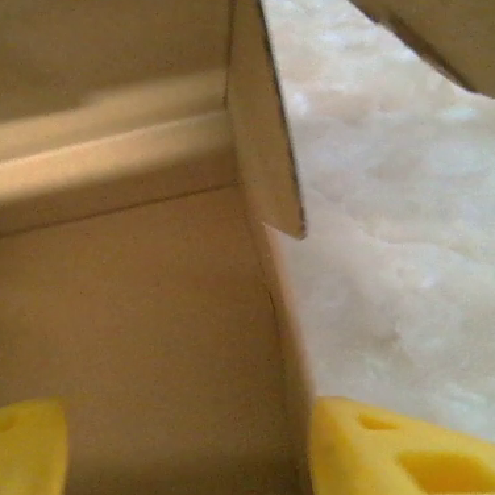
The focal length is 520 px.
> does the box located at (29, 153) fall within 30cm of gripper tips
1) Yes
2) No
1
